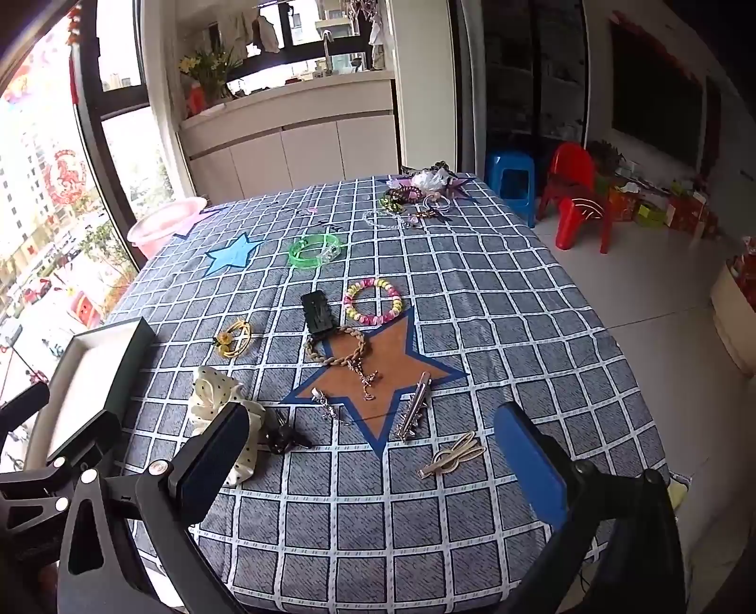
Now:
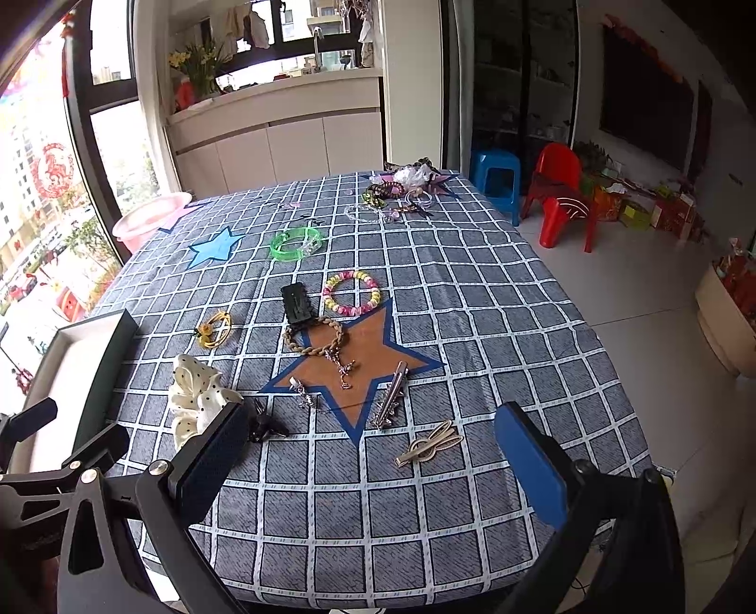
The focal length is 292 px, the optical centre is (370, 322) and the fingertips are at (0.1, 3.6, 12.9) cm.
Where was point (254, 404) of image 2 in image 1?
[276, 415]
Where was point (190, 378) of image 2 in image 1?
[210, 390]
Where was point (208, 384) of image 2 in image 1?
[228, 396]
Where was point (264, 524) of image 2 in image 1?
[286, 535]
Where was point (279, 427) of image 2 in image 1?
[301, 438]
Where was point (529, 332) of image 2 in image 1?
[551, 340]
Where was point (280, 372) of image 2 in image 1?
[302, 382]
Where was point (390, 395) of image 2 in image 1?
[413, 406]
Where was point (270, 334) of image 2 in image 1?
[290, 343]
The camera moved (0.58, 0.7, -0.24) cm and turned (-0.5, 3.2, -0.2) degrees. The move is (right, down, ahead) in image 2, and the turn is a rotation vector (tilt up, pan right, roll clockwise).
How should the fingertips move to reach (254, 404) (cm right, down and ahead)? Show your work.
In image 1: (276, 415)
Lens distortion: small
Without the rotation = (276, 415) rotated by (0.5, -3.2, 0.2) degrees = (258, 414)
Disparity in y = 414 - 404 = 10 px
Pixels from centre = 414 - 322 = 92 px
Depth = (focal length * move down - pixels from centre * move ahead) / disparity = (292 * 0.7 - 92 * (-0.24)) / 10 = (204.4 - (-22.08)) / 10 = 226.48 / 10 = 22.6 cm
Right of the camera ~ -9.8 cm
Down from the camera ~ 6.9 cm
From the fingertips = (right, down, depth) - fingertips = (-9.8, 6.9, 22.6) - (0.1, 3.6, 12.9) = (-9.9, 3.3, 9.7) cm
Between the fingers? no
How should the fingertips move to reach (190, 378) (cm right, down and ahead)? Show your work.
In image 1: (210, 390)
Lens distortion: noticeable, but triangulation still works here
Without the rotation = (210, 390) rotated by (0.5, -3.2, 0.2) degrees = (188, 389)
Disparity in y = 389 - 378 = 11 px
Pixels from centre = 389 - 322 = 67 px
Depth = (focal length * move down - pixels from centre * move ahead) / disparity = (292 * 0.7 - 67 * (-0.24)) / 11 = (204.4 - (-16.08)) / 11 = 220.48 / 11 = 20.0 cm
Right of the camera ~ -14.6 cm
Down from the camera ~ 4.5 cm
From the fingertips = (right, down, depth) - fingertips = (-14.6, 4.5, 20.0) - (0.1, 3.6, 12.9) = (-14.7, 0.9, 7.1) cm
Between the fingers? no
